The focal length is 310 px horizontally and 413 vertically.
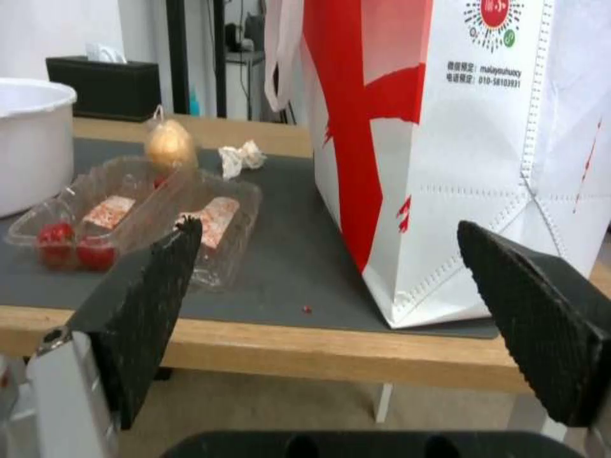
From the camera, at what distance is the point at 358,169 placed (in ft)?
0.92

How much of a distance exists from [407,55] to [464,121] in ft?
0.18

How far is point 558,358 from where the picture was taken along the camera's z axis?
7.7 cm

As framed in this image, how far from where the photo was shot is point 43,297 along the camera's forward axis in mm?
277

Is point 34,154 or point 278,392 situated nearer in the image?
point 34,154

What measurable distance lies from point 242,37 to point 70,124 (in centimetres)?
187.7

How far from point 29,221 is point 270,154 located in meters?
0.39

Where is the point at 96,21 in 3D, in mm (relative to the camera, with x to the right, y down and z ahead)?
(-522, -387, 772)

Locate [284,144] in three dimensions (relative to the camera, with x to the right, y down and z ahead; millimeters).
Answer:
(-47, -142, 698)

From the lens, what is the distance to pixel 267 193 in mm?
476

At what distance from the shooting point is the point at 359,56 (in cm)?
25.4

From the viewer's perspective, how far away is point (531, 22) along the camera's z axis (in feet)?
0.69

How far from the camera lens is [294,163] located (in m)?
0.59

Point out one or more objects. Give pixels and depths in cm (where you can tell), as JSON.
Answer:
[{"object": "red-and-white takeout bag", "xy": [459, 145], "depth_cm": 23.0}, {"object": "crumpled tissue", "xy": [240, 157], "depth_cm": 53.1}, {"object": "bagged yellowish bun", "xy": [169, 145], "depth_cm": 48.9}, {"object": "clear hinged tray", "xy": [137, 216]}]

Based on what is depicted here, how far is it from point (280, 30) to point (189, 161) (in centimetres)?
29.6

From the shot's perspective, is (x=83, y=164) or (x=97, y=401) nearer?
(x=97, y=401)

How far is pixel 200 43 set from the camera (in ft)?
4.45

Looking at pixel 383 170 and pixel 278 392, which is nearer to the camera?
pixel 383 170
